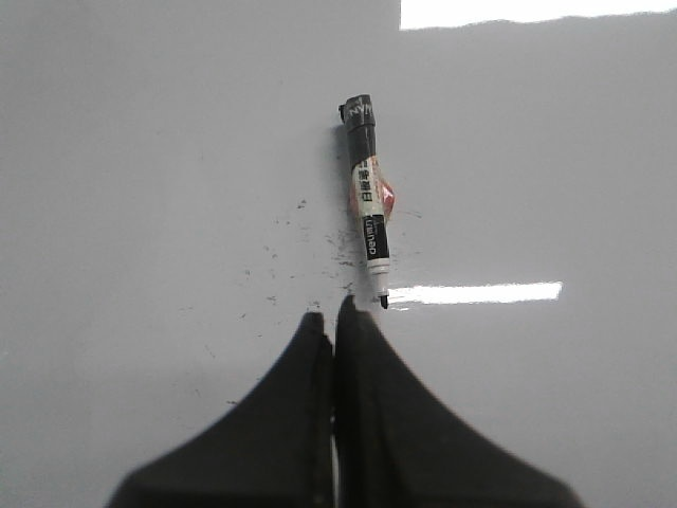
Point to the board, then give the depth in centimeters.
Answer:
(128, 159), 36.1 centimeters

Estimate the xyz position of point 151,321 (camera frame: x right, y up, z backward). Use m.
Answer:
(-0.123, -0.059, -0.341)

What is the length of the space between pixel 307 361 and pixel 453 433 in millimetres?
34

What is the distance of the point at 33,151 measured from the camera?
0.363 metres

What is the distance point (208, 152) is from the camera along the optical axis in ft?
1.186

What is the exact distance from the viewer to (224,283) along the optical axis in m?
0.345

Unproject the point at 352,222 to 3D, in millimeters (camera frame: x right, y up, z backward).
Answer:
(9, 5, -352)

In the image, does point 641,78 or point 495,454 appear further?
point 641,78

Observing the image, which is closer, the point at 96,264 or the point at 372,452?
the point at 372,452

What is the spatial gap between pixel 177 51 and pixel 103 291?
176 millimetres

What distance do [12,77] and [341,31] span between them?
0.779 feet

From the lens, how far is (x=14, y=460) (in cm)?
32.7

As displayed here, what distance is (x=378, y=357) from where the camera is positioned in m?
0.099

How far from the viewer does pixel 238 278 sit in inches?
13.60

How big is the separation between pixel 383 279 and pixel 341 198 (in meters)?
0.067

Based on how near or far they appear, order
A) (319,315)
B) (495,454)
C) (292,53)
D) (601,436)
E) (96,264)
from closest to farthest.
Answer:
(495,454)
(319,315)
(601,436)
(96,264)
(292,53)

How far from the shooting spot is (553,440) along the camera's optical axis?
0.323 meters

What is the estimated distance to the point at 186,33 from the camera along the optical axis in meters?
0.378
